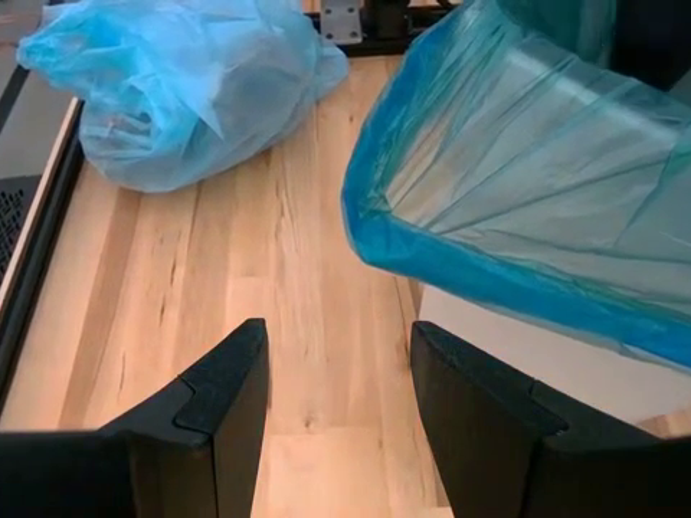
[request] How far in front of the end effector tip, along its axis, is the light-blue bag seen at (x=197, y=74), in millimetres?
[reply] Approximately 360 mm.
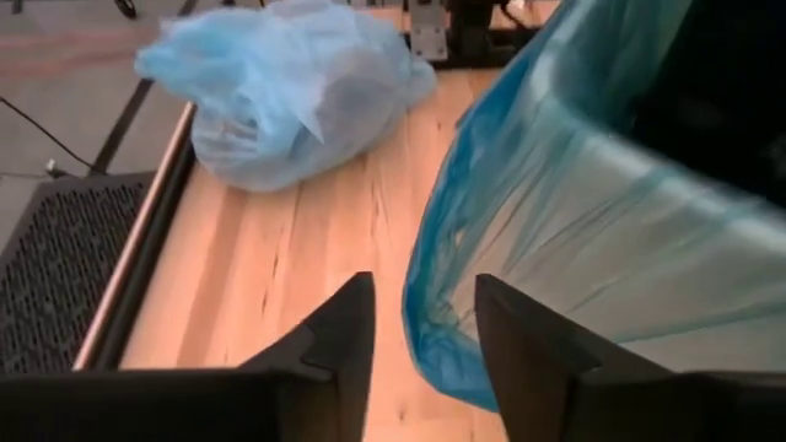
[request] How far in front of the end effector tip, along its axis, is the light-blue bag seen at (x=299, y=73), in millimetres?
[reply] Approximately 330 mm.
